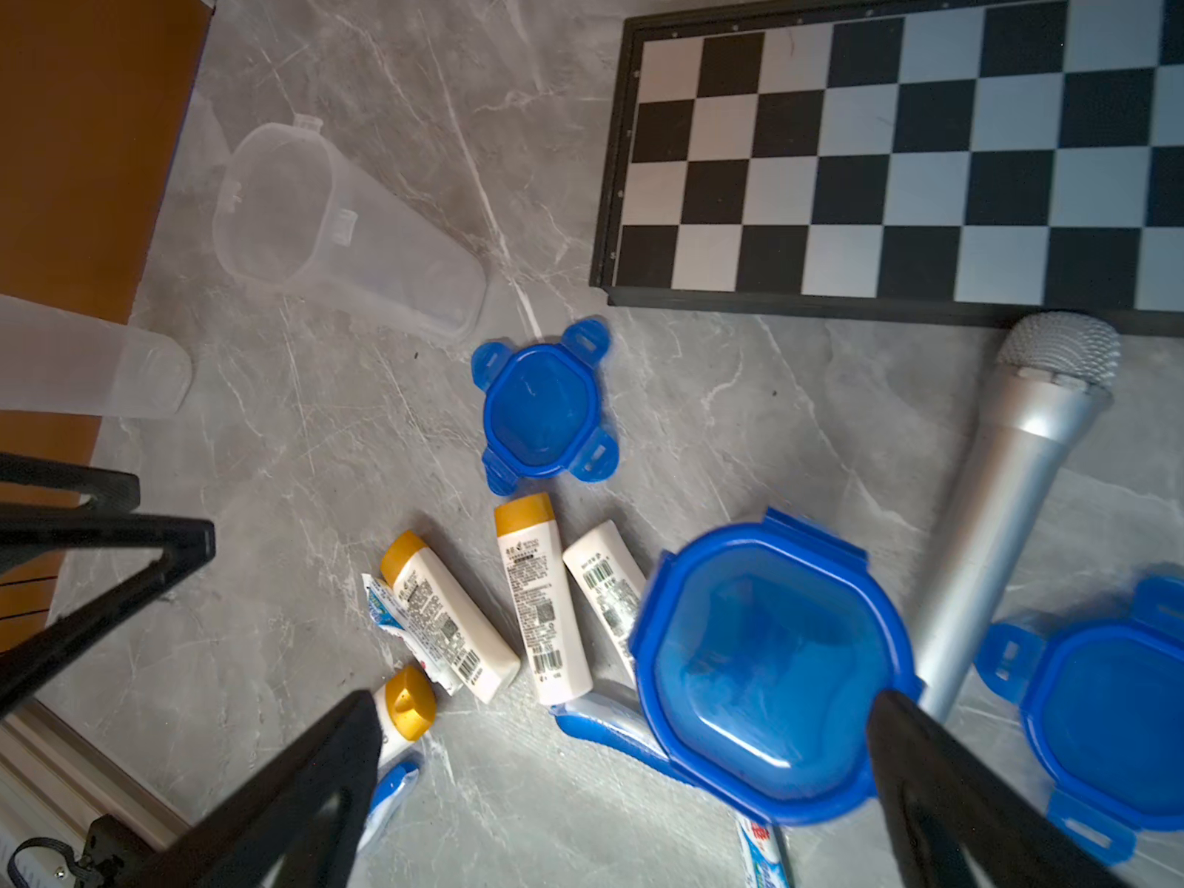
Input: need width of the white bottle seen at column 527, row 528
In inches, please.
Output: 1.4
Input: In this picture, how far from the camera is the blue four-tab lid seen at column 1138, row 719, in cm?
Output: 23.2
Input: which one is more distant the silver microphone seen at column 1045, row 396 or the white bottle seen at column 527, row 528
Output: white bottle
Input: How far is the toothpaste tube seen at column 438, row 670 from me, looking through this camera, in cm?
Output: 33.7
